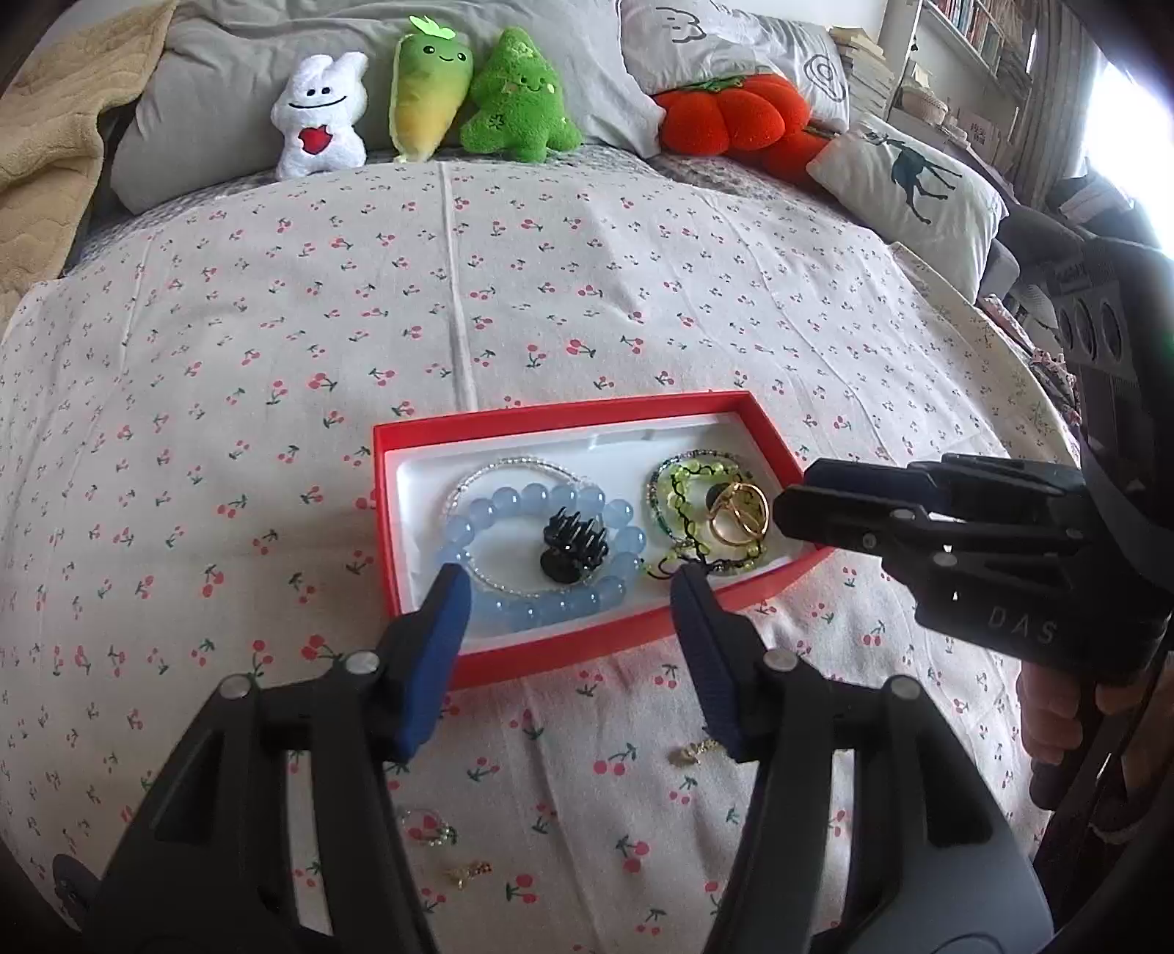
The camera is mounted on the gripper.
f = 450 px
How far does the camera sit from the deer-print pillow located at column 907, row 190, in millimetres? Around 526 millimetres.
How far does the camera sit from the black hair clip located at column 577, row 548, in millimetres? Around 155 millimetres.
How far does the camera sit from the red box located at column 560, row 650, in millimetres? Around 143 millimetres.
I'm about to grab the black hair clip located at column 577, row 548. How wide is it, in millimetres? I'd put it at 23 millimetres.
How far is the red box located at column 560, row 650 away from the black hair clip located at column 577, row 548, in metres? About 0.036 metres apart.
